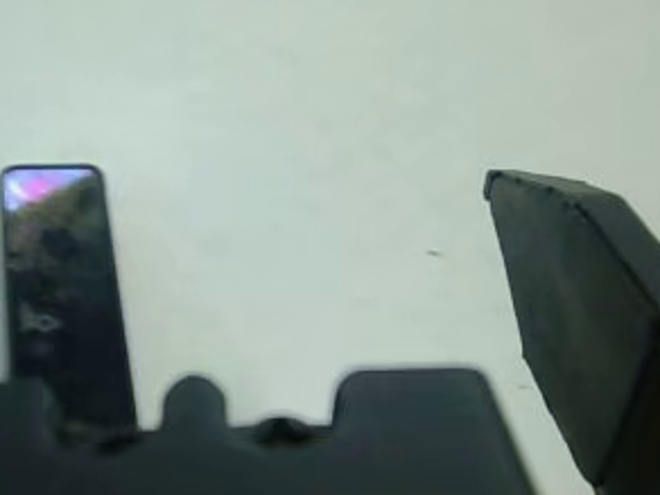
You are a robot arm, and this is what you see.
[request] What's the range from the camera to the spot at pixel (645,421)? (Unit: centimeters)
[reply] roughly 8.4 centimeters
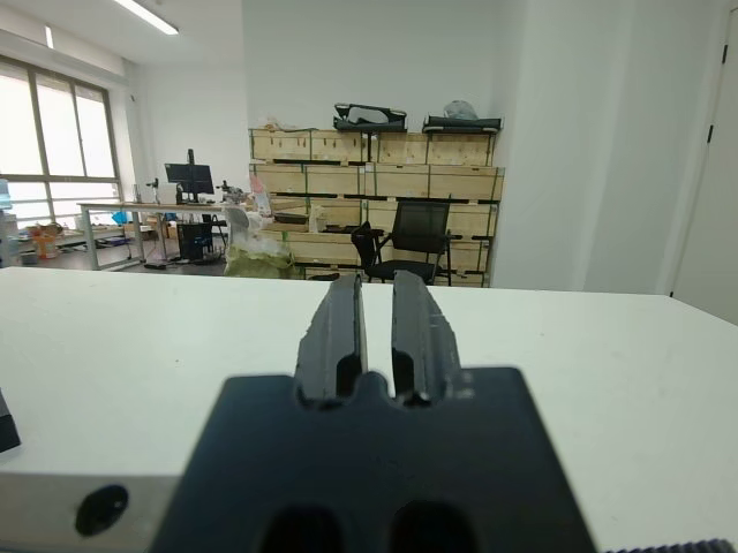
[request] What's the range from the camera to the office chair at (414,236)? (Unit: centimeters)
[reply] roughly 234.1 centimeters
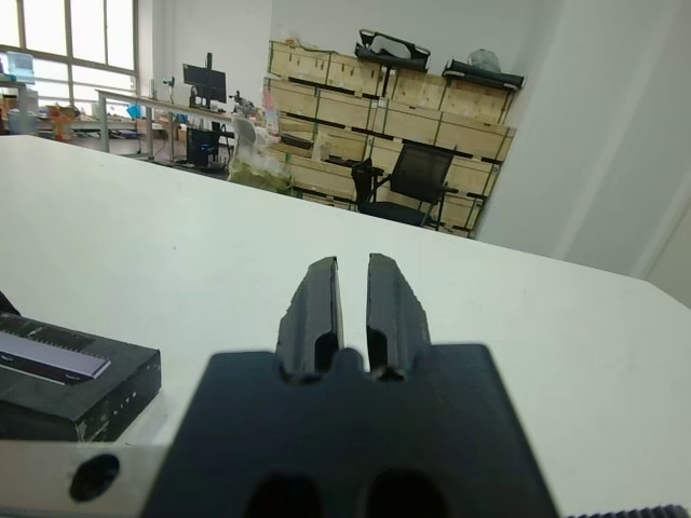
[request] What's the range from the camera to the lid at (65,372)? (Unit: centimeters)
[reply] roughly 14.6 centimeters
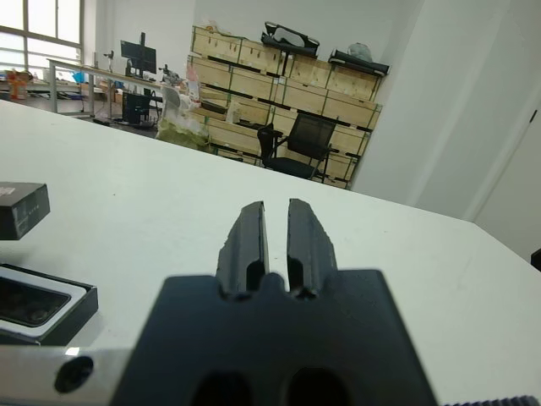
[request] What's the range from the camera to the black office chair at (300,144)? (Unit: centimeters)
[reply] roughly 227.9 centimeters
